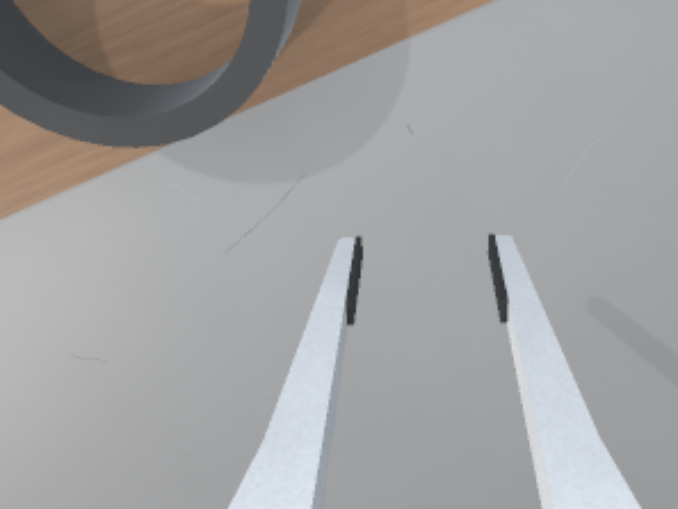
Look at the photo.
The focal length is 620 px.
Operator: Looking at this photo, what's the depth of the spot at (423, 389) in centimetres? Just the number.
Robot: 25.1
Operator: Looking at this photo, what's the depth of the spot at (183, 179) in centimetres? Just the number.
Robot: 20.5
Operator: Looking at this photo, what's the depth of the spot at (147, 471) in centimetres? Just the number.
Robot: 29.8
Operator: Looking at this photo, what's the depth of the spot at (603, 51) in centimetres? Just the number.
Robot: 16.3
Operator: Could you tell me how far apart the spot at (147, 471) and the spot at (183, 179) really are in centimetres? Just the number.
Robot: 15.4
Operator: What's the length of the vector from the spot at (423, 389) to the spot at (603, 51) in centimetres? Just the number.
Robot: 14.6
